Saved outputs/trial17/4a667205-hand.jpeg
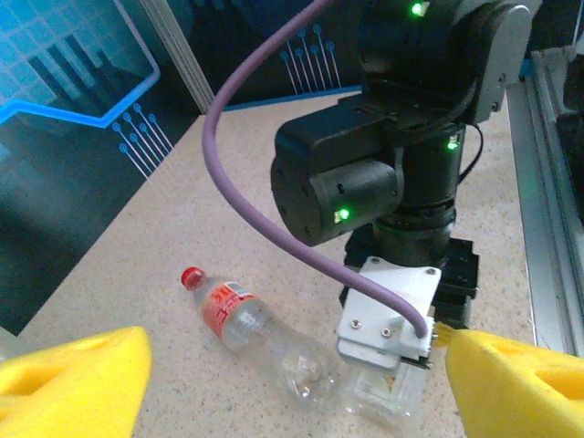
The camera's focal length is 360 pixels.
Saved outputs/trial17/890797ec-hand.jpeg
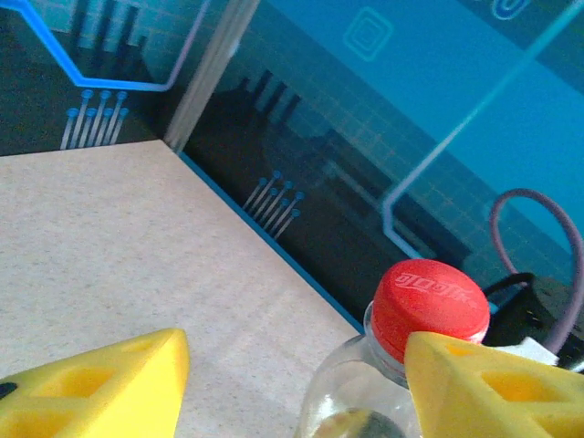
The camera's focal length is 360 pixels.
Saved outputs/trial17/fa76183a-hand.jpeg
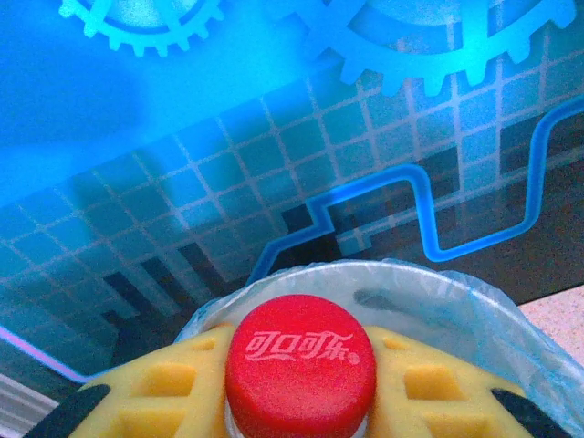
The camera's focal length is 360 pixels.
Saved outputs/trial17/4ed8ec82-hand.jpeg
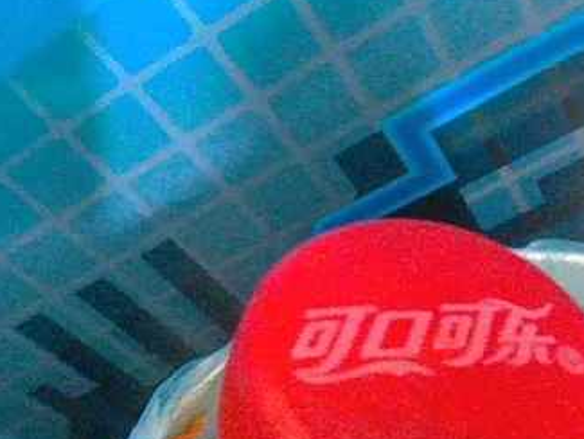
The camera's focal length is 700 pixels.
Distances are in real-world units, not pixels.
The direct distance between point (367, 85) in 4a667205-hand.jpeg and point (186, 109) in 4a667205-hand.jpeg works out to 764 millimetres.
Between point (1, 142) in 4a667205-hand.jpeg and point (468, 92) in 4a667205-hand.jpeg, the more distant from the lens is point (1, 142) in 4a667205-hand.jpeg.
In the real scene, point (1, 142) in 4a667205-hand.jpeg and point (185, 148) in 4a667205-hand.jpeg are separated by 354 millimetres, point to point.
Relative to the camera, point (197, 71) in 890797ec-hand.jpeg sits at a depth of 805 millimetres.
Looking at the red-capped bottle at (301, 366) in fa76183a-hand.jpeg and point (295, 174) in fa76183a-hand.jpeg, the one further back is point (295, 174) in fa76183a-hand.jpeg.
